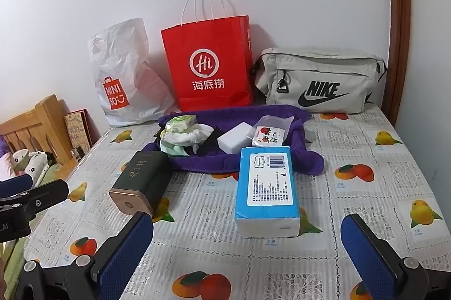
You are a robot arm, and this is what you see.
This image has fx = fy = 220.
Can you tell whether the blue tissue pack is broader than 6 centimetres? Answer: yes
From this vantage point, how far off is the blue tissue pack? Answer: About 29.7 centimetres from the camera.
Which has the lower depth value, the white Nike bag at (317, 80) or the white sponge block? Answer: It's the white sponge block.
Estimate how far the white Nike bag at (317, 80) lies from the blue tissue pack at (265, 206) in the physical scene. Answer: About 40.0 centimetres, straight-line.
